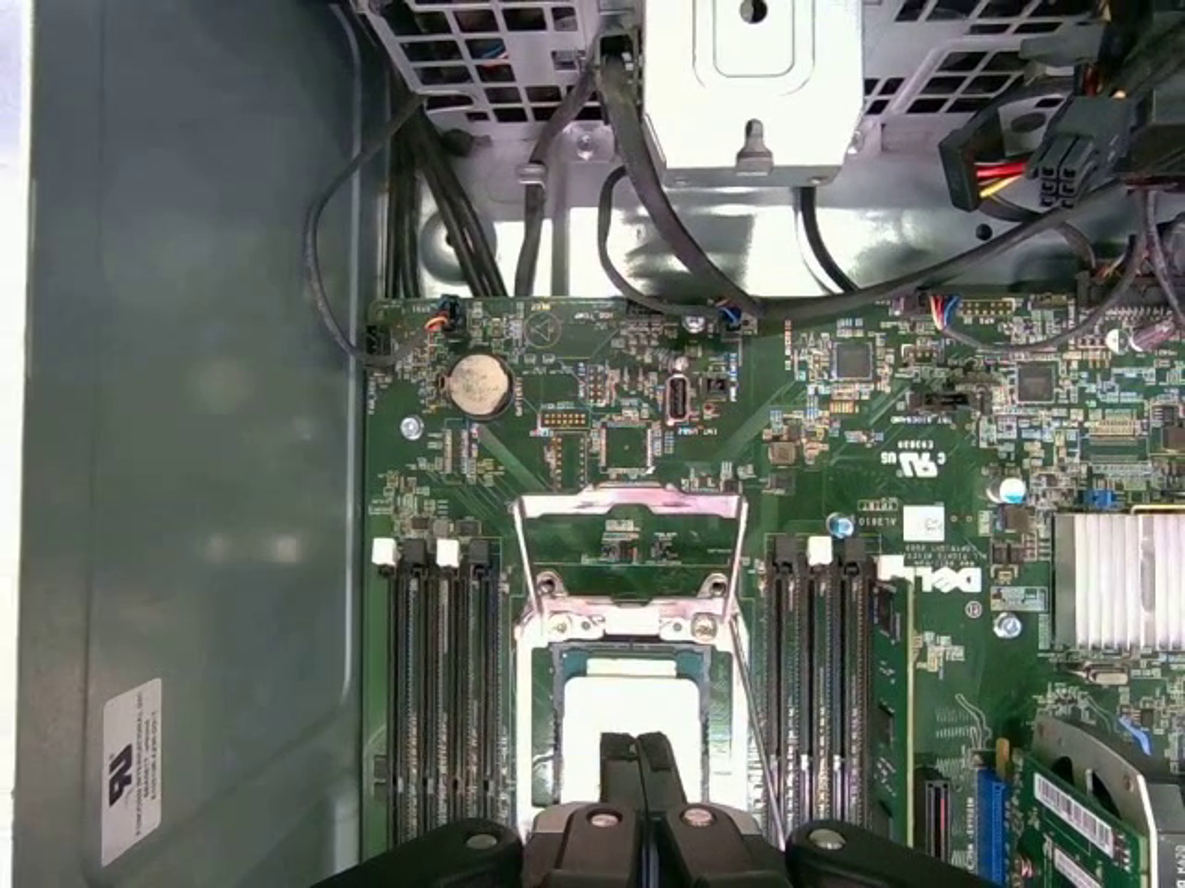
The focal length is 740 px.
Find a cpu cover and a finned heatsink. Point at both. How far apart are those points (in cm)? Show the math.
Cpu cover: at (630, 498), depth ≈ 23.6 cm
Finned heatsink: at (1115, 579), depth ≈ 22.2 cm
Gap across the image ≈ 15.0 cm
Depth gap = 23.6 - 22.2 = 1.4 cm
Total distance = √(gap across the image² + depth gap²) = √(15.0² + 1.4²) = 15.1 cm
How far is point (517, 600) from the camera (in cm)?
24.3
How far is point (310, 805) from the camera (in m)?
0.215
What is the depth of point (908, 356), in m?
0.238
